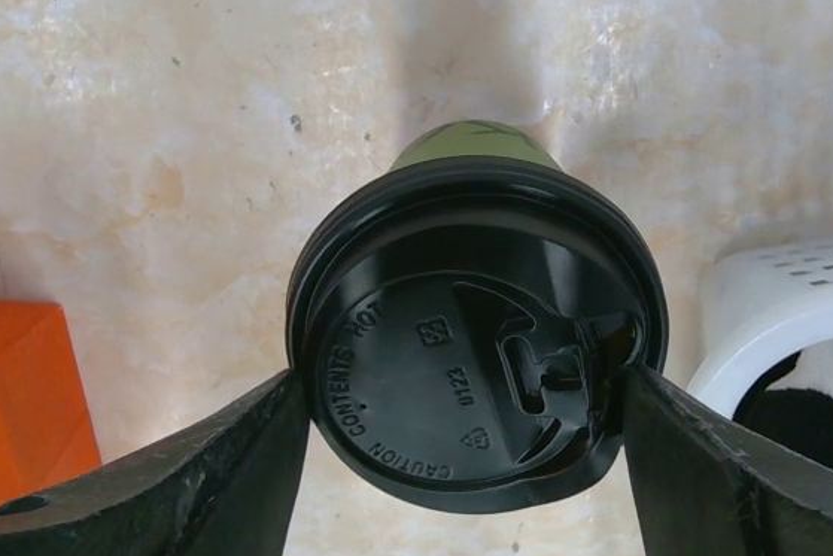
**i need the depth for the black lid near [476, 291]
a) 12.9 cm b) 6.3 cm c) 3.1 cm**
a)

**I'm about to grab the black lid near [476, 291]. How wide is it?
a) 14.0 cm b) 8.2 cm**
b)

